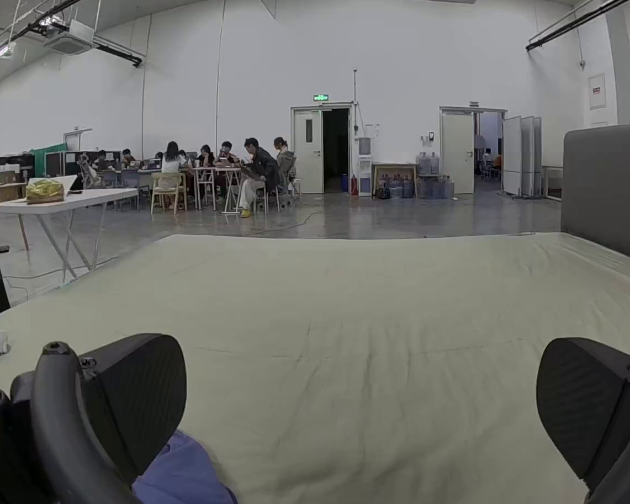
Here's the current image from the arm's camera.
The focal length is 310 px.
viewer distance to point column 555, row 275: 77.7 cm
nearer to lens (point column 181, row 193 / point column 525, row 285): point column 525, row 285
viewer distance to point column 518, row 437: 32.1 cm
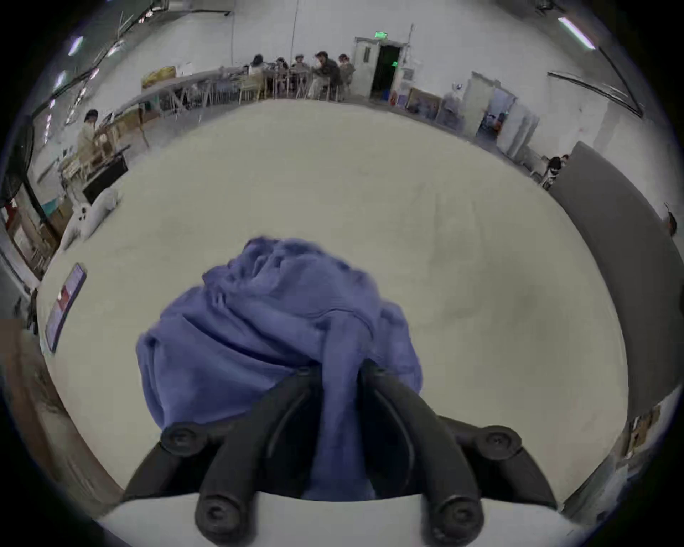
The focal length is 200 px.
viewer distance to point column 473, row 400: 14.5 cm
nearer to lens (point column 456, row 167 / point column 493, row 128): point column 456, row 167
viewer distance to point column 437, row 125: 402.2 cm
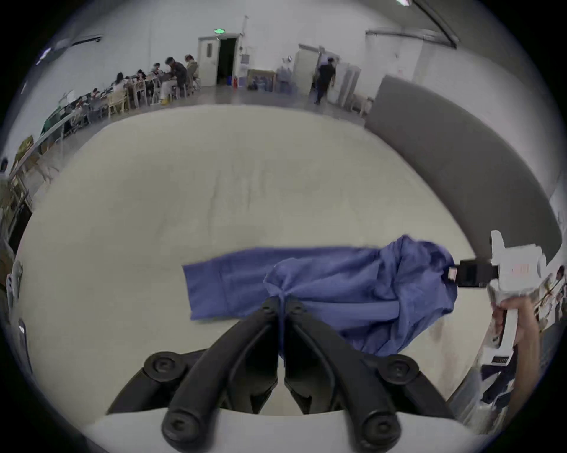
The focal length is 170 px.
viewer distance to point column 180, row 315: 18.3 cm
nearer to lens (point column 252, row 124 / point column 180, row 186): point column 180, row 186
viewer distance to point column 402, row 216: 44.3 cm
